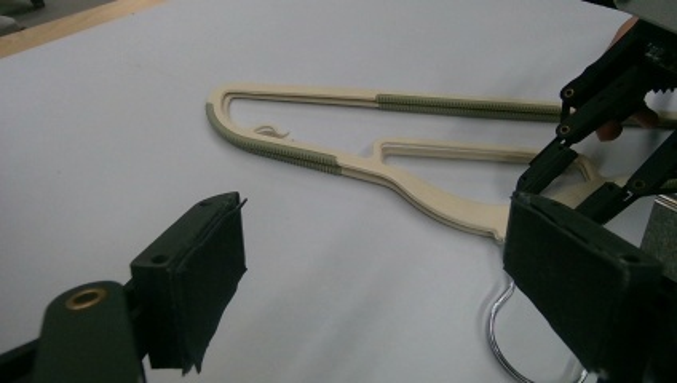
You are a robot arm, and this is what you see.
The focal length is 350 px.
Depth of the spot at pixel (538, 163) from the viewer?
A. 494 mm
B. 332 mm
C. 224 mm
C
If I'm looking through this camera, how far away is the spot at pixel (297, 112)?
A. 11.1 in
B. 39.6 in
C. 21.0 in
A
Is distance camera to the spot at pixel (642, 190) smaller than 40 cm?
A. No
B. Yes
B
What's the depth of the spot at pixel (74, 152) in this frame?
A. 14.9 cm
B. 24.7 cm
B
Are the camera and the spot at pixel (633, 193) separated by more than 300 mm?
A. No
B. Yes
A
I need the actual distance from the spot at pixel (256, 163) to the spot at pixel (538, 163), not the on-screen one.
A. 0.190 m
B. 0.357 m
A
